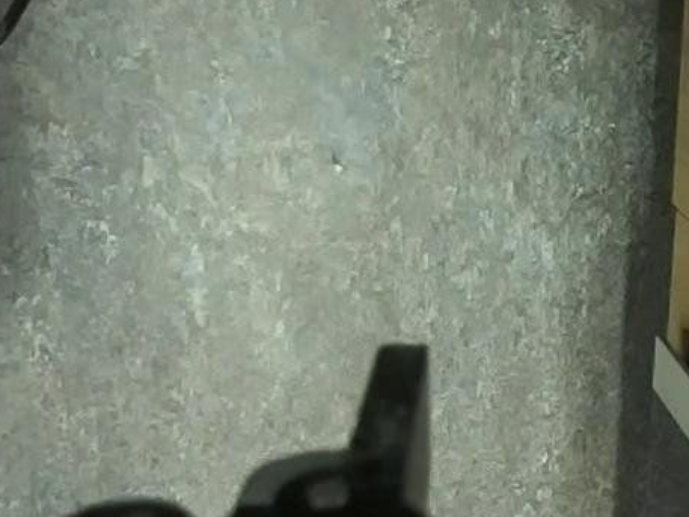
Question: What's the depth of the surface at (647, 315) in this frame in mm?
Answer: Maybe 964 mm.

Question: Compute the depth of the surface at (641, 45) in camera coordinates. I need it in mm.
Answer: Around 878 mm.

Question: Compute the depth of the surface at (548, 380) in camera coordinates. I need it in mm.
Answer: It's 983 mm away.

